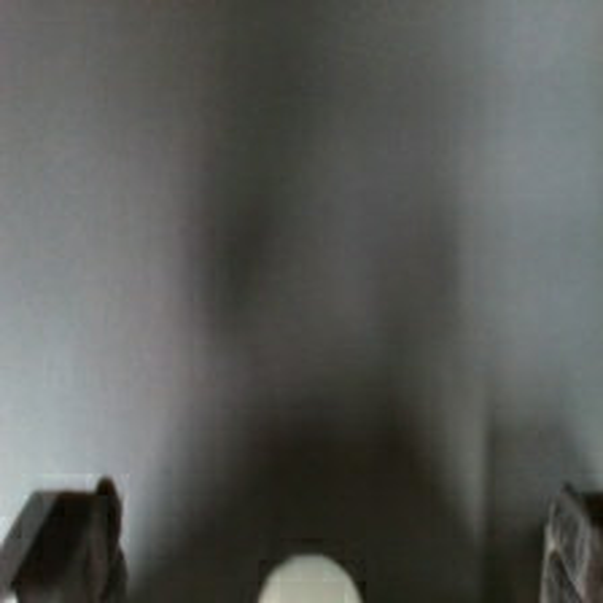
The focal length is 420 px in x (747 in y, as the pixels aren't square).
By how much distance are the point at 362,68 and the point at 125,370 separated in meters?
0.070

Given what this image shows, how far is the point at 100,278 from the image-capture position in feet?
0.335

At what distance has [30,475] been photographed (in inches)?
4.27

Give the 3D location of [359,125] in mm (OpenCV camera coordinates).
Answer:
(13, -23, 100)

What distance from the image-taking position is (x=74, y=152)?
98mm

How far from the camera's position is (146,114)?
9.7 centimetres

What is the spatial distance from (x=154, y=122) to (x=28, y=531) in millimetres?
53

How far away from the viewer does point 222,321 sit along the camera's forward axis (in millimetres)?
105

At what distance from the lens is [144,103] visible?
0.317 feet

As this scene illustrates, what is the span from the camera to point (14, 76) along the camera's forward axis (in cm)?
9.5

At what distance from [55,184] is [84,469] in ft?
0.134

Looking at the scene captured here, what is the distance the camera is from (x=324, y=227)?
0.337 ft

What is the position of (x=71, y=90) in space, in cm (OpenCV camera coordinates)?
(-5.2, -2.6, 9.6)

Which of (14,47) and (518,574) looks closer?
(14,47)

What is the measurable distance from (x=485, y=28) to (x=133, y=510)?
10.9 cm

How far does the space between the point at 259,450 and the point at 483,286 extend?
0.061 metres

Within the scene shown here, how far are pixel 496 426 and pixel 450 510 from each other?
0.018 metres

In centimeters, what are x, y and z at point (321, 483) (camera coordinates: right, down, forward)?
(0.4, 2.8, 11.3)

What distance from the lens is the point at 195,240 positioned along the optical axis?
102 millimetres

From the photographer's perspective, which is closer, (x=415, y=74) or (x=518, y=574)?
(x=415, y=74)
